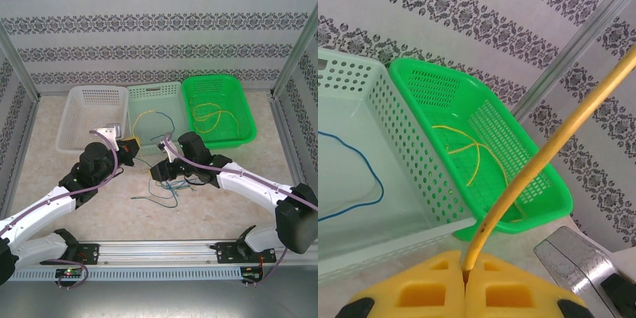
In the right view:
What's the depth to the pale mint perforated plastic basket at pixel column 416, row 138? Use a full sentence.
In camera coordinates, the pale mint perforated plastic basket at pixel column 416, row 138 has a depth of 44.9 cm.
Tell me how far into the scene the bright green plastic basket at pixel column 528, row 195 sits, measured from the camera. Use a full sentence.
The depth at the bright green plastic basket at pixel column 528, row 195 is 59.2 cm.
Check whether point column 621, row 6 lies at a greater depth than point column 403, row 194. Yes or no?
Yes
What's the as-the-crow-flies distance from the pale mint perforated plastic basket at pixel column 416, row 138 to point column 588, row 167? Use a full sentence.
The pale mint perforated plastic basket at pixel column 416, row 138 and point column 588, row 167 sit about 49.2 cm from each other.
